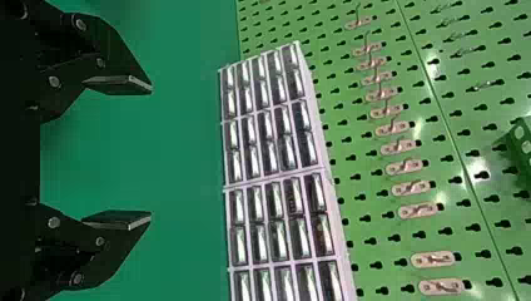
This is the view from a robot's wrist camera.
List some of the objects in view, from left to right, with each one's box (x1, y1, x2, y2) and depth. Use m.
- white drawer organizer: [219, 41, 356, 301], 0.512 m
- green perforated pegboard: [238, 0, 531, 300], 0.570 m
- metal pegboard hook: [344, 3, 372, 30], 0.788 m
- metal pegboard hook: [426, 255, 452, 263], 0.544 m
- metal pegboard hook: [437, 18, 457, 28], 0.690 m
- metal pegboard hook: [443, 29, 478, 43], 0.671 m
- metal pegboard hook: [450, 45, 486, 59], 0.652 m
- metal pegboard hook: [466, 79, 505, 92], 0.610 m

